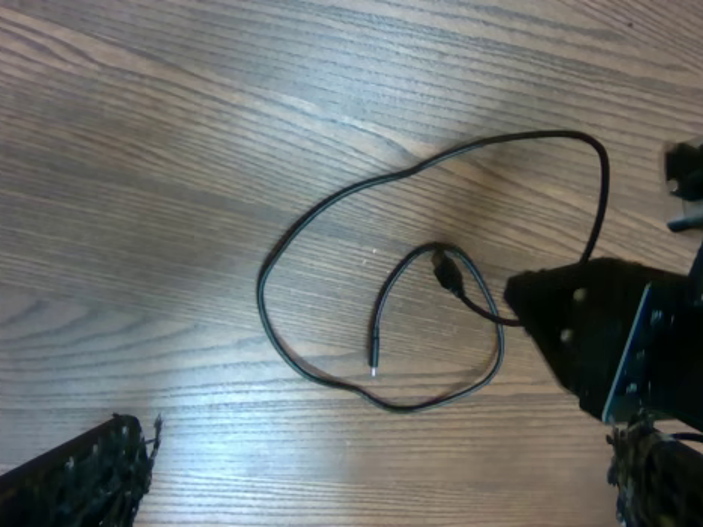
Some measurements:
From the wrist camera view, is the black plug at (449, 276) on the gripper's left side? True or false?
False.

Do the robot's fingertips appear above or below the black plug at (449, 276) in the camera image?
Below.

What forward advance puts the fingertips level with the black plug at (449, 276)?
~268 millimetres.

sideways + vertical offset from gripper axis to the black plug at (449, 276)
Right: 47 millimetres / down: 98 millimetres.

